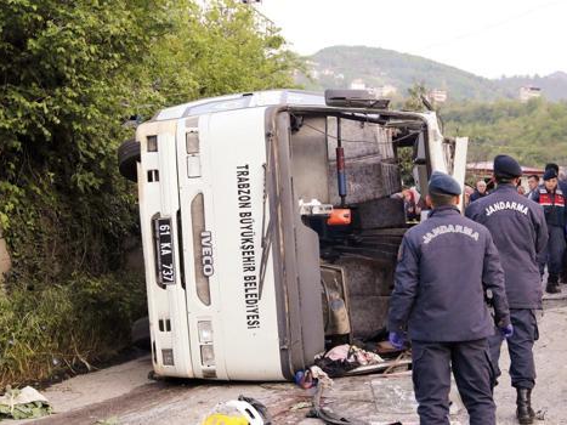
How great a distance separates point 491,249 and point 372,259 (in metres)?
3.58

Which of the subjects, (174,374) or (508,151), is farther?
(508,151)

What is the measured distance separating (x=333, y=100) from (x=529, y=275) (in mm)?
2270

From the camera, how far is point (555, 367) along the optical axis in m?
7.60

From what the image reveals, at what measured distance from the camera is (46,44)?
27.4ft

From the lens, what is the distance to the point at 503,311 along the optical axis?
540 cm

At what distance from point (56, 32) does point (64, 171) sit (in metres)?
1.93

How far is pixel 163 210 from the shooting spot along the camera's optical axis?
7398 mm

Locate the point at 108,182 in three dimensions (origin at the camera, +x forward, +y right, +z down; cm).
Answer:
(1028, -204, -35)

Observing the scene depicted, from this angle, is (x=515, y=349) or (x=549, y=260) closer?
(x=515, y=349)

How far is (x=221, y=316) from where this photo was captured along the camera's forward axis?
7174mm

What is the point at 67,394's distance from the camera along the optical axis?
26.0ft

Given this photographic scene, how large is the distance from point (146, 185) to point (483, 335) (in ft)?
11.3

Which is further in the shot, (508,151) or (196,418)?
(508,151)

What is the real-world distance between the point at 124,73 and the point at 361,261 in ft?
10.8

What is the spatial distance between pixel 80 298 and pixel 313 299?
3101 mm

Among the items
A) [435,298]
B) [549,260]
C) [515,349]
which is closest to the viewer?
[435,298]

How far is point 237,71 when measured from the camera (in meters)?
16.1

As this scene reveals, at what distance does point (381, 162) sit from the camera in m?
8.58

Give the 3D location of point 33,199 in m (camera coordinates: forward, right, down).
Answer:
(9.29, -2.63, -0.13)

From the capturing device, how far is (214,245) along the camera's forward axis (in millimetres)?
7225

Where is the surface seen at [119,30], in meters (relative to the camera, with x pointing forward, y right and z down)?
(8.85, -1.65, -1.82)

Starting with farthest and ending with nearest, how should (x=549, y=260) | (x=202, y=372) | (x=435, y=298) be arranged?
1. (x=549, y=260)
2. (x=202, y=372)
3. (x=435, y=298)
